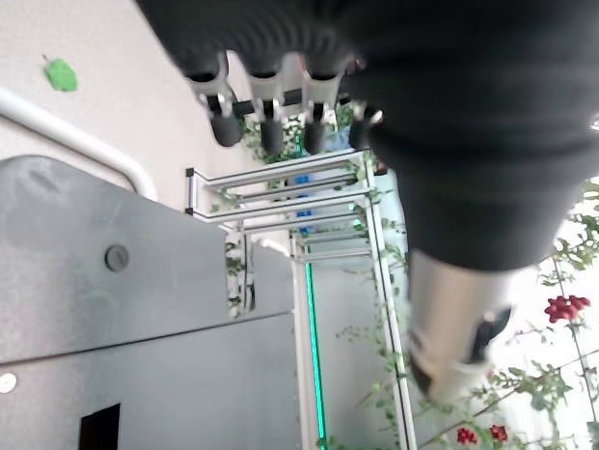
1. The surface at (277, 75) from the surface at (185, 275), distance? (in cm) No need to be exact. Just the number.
27
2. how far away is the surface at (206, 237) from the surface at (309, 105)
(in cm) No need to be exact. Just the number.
29
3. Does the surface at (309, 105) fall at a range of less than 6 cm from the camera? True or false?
False.
